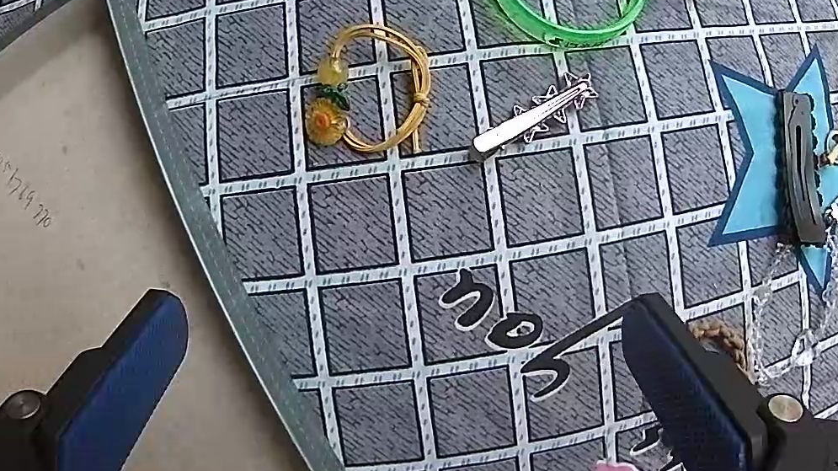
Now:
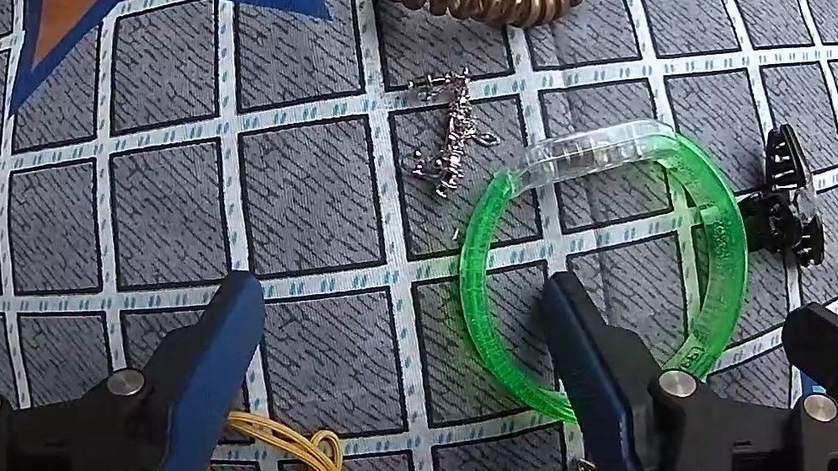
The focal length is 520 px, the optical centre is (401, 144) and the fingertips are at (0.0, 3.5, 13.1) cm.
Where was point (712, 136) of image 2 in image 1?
out of view
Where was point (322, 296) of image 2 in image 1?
out of view
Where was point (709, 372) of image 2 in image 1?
[640, 43]
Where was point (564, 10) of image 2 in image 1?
out of view
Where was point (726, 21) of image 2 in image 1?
out of view
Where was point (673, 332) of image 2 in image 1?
[611, 14]
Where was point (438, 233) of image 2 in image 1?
out of view
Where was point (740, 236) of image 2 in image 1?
out of view
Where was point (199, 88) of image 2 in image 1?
out of view
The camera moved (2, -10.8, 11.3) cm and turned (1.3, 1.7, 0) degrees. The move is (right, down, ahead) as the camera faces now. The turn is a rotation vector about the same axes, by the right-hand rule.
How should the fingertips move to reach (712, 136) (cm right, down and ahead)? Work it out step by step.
Same point in image 1: out of view, so can't triangulate
Depth ~ 13.3 cm
Right of the camera ~ 9.1 cm
Down from the camera ~ -0.2 cm
From the fingertips = (right, down, depth) - fingertips = (9.1, -0.2, 13.3) - (0.0, 3.5, 13.1) = (9.1, -3.7, 0.2) cm
Between the fingers? no
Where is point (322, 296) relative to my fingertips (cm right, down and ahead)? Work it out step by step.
Same point in image 1: out of view, so can't triangulate
Depth ~ 12.3 cm
Right of the camera ~ -2.0 cm
Down from the camera ~ 3.7 cm
From the fingertips = (right, down, depth) - fingertips = (-2.0, 3.7, 12.3) - (0.0, 3.5, 13.1) = (-2.0, 0.2, -0.8) cm
Between the fingers? yes
